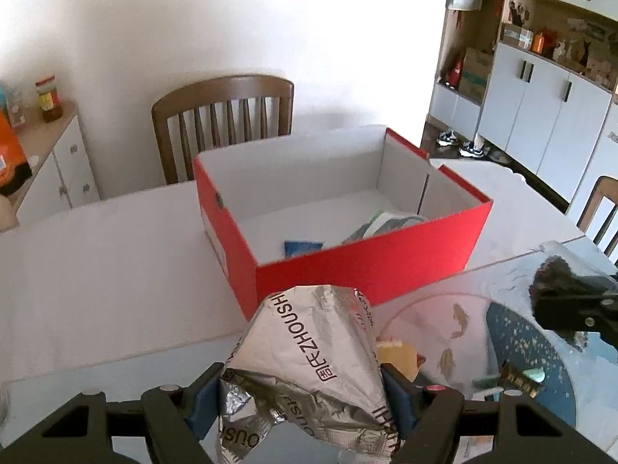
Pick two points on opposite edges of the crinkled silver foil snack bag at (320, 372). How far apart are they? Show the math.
Real size ≈ 5.6 cm
Opposite edges: (222, 379), (379, 369)
Size in the image = sqrt((379 - 222)^2 + (379 - 369)^2) = 157 px
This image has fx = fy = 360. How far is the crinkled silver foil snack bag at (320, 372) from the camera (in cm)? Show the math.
Depth = focal length * real size / size in the image = 360 * 5.6 / 157 = 12.8 cm
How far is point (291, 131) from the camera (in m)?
1.19
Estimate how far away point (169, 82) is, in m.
0.92
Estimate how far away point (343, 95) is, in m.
1.15
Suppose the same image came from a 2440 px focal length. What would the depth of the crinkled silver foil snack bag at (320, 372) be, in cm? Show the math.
Depth = focal length * real size / size in the image = 2440 * 5.6 / 157 = 87.0 cm
